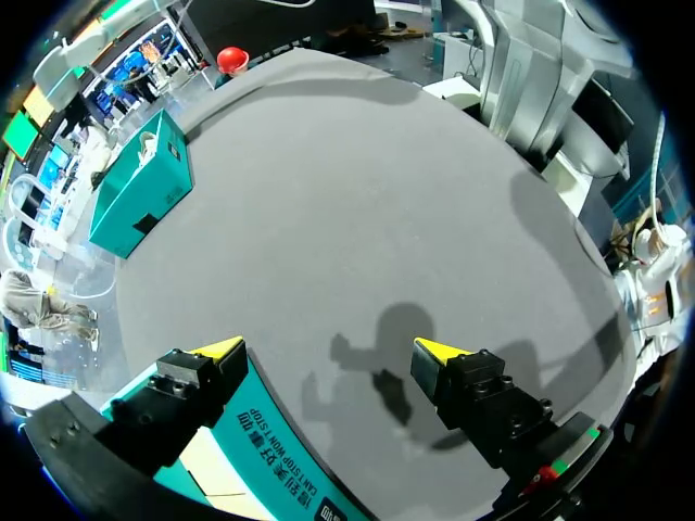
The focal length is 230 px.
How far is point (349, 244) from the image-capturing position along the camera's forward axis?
1.065 ft

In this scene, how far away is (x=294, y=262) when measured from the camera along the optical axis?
0.33 metres

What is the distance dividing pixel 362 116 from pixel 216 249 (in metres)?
0.39

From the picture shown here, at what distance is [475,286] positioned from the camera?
0.27 metres

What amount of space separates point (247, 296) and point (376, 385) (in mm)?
223

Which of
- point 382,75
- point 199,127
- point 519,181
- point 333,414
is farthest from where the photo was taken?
point 199,127

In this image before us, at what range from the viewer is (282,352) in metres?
0.29

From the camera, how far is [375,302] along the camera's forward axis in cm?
29.1

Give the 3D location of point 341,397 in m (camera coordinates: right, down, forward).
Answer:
(0.002, 0.176, 0.255)

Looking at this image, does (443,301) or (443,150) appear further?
(443,150)

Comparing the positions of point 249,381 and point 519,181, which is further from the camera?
point 519,181

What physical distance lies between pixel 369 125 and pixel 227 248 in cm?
36.0

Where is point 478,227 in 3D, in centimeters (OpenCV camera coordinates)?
(20.7, -4.9, 29.8)

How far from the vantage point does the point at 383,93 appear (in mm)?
443

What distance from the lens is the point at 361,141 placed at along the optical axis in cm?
39.2

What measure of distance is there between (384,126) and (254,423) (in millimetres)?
528

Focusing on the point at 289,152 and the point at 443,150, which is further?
the point at 289,152

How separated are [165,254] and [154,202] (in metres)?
0.13

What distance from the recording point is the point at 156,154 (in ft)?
1.05

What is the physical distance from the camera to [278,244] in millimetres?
345

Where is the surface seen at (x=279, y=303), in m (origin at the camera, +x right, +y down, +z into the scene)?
(-0.085, 0.061, 0.313)

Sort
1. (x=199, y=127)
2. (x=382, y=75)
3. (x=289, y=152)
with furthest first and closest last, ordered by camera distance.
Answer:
(x=199, y=127) → (x=382, y=75) → (x=289, y=152)

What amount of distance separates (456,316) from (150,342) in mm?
552
